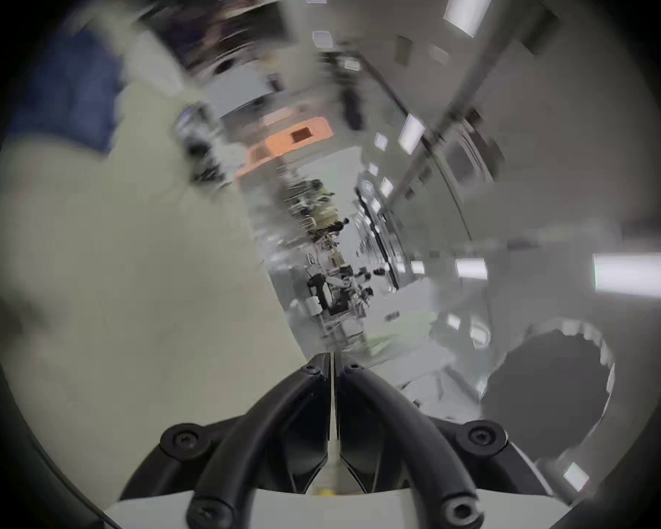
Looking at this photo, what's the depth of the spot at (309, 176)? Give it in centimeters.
664.6 cm
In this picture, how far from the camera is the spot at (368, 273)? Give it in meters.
3.952 m
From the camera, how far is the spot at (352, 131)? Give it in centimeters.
617.0 cm
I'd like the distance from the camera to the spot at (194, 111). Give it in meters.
0.522 m
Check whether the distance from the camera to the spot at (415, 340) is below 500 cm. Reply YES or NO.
YES
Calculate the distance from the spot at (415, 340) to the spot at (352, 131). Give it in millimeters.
6638 mm
